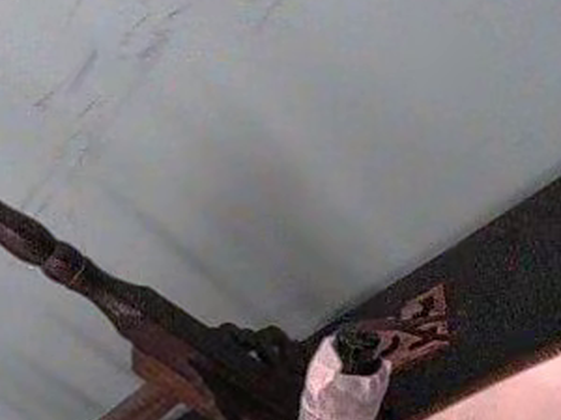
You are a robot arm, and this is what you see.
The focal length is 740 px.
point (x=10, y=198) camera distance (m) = 0.359
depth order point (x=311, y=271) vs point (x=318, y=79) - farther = point (x=311, y=271)
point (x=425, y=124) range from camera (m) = 0.330
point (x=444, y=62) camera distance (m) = 0.312
